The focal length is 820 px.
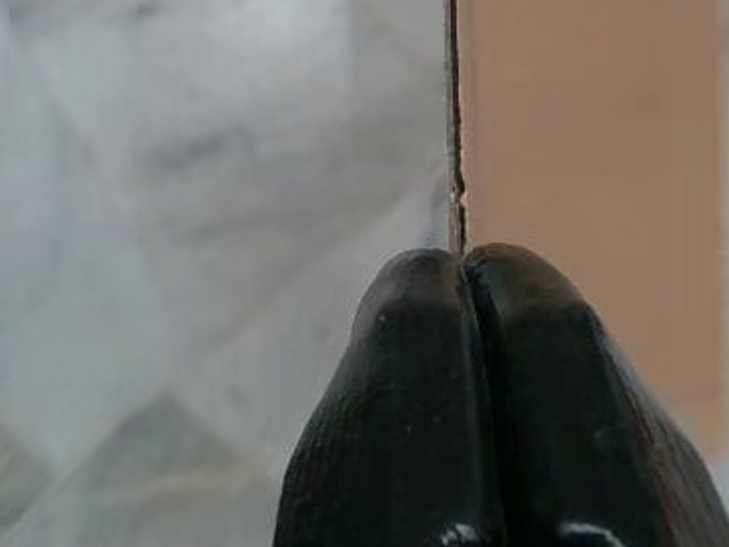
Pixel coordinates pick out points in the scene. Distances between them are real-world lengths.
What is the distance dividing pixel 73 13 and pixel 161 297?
0.323m

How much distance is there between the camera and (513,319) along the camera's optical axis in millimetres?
74

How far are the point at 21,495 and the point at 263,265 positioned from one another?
0.351 meters

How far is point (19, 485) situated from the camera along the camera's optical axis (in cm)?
86.9

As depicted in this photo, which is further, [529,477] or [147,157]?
[147,157]

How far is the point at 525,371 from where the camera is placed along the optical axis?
6.7 cm

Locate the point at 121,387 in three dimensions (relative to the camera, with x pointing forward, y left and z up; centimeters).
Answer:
(83.6, 24.1, -11.2)

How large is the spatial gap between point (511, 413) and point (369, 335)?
0.047 ft

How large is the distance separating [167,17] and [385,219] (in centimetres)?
32.1

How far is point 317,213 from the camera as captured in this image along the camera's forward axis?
78.9 cm

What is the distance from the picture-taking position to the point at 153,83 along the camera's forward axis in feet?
2.759

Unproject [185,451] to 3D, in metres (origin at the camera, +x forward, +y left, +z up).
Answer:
(0.818, 0.173, -0.171)

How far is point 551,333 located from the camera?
0.070 m

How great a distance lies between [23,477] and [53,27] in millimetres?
471

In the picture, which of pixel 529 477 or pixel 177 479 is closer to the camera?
pixel 529 477

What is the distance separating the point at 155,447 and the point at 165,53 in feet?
1.305

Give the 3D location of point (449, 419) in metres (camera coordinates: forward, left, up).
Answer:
(0.062, -0.006, -0.011)

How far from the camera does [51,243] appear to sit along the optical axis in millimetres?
855

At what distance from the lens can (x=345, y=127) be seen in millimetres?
788

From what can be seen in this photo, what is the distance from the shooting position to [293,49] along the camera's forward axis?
0.810 meters
